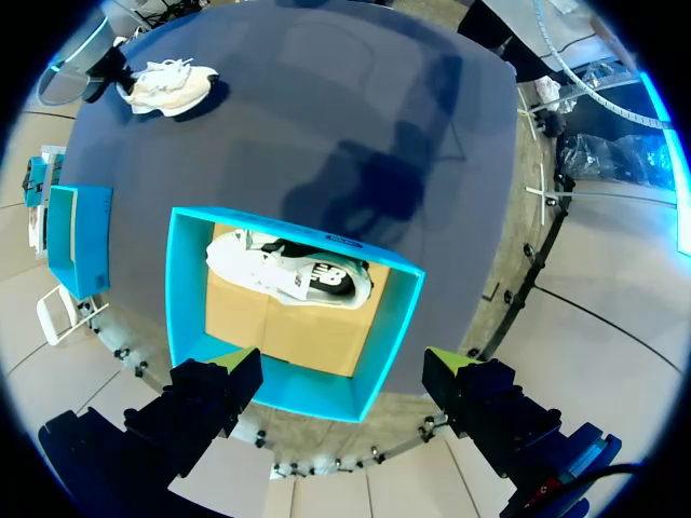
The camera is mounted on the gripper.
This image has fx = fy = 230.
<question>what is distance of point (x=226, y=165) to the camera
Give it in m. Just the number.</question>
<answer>0.378</answer>
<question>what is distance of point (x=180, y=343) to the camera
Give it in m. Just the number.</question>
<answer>0.330</answer>
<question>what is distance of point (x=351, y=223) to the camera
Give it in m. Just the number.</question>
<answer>0.413</answer>
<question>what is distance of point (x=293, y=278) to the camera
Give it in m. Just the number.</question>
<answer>0.318</answer>
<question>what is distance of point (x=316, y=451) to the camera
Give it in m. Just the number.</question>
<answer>1.594</answer>
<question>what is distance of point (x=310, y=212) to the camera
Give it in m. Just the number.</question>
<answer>0.405</answer>
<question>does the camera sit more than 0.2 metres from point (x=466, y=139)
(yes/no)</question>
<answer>Yes.</answer>
